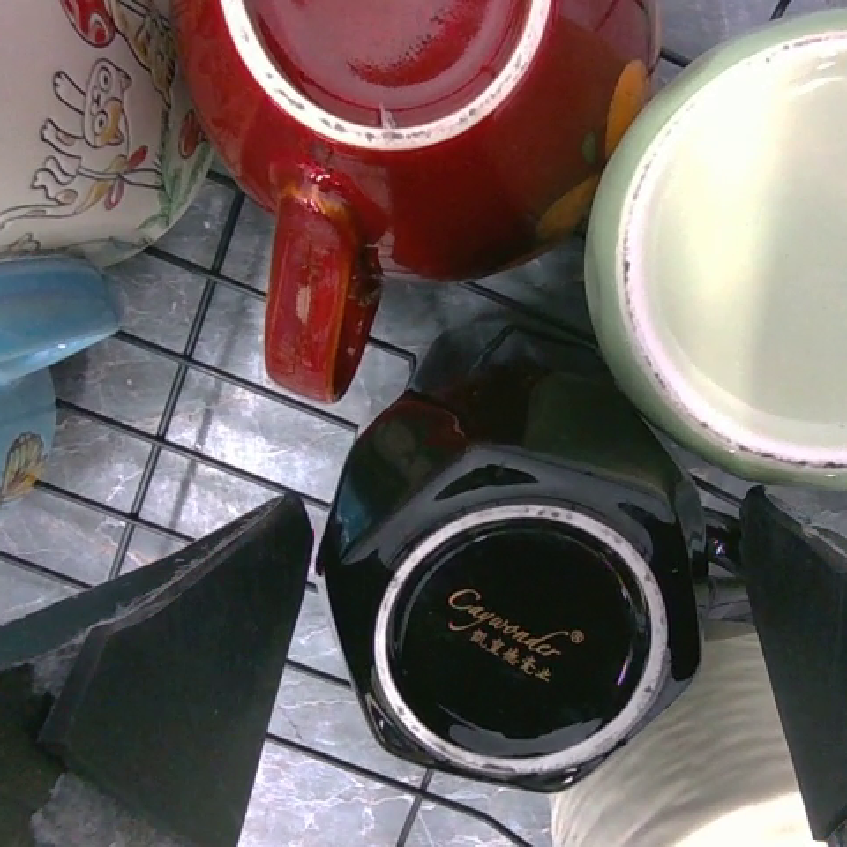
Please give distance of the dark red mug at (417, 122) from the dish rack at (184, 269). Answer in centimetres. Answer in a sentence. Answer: It comes to 12.1 cm.
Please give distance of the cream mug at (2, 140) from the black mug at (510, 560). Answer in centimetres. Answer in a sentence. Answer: It comes to 10.6 cm.
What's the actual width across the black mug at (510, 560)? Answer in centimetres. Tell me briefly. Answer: 6.7 cm, roughly.
